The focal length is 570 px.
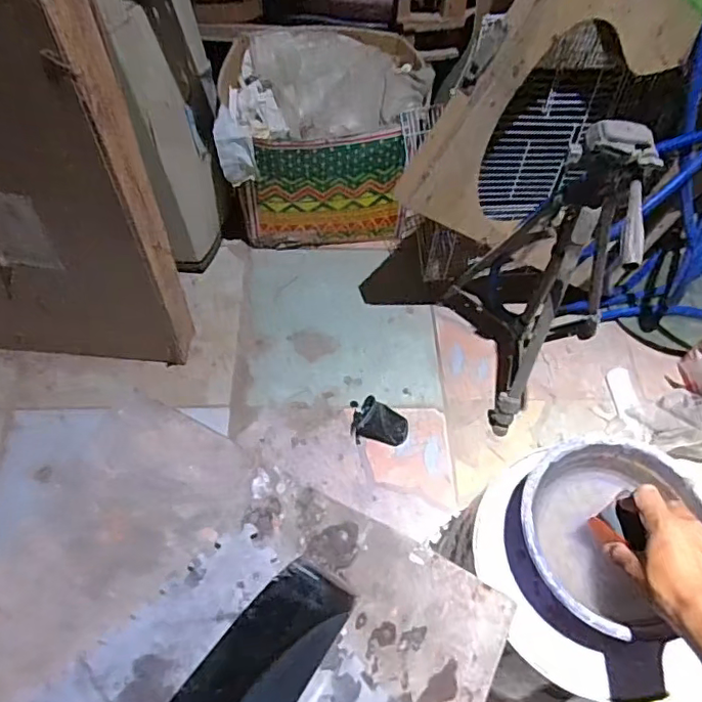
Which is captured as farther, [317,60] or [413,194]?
[317,60]

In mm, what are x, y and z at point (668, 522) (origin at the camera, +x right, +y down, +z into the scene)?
(288, 155, 514)

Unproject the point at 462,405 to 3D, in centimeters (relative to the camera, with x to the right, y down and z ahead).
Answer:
(21.1, 10.4, 108.1)

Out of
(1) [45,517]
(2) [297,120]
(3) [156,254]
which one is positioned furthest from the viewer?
(2) [297,120]

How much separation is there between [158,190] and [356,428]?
1.774ft

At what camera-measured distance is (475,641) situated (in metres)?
0.499

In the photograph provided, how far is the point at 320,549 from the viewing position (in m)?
0.534

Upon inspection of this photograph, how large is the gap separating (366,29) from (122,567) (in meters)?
1.122

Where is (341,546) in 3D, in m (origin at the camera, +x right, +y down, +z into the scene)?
(-0.009, 0.185, 0.536)

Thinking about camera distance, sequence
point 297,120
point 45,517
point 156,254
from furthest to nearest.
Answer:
point 297,120 → point 156,254 → point 45,517

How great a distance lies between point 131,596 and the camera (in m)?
0.501

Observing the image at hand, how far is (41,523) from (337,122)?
825 mm

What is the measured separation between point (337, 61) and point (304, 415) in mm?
691

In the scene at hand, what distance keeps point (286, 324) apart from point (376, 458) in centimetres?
33.5

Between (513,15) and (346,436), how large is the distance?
703 mm

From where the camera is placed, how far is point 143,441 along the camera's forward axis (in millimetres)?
586

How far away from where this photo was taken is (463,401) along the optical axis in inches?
42.72

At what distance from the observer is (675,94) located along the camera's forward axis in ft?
3.195

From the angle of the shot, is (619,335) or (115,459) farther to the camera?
(619,335)

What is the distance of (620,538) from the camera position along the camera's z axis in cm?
56.4

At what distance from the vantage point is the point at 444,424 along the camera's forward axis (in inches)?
41.77

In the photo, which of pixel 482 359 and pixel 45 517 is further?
pixel 482 359

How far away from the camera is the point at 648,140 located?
696mm
